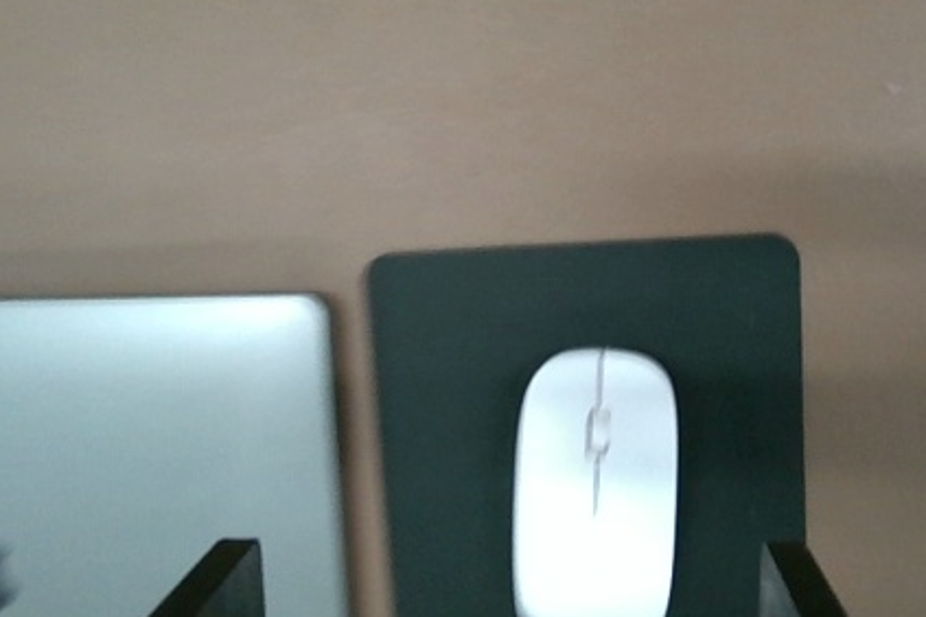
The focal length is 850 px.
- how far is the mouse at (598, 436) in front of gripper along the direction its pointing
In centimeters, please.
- Approx. 14.4 centimeters.
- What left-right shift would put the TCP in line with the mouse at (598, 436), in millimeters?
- Probably 22 millimeters right.
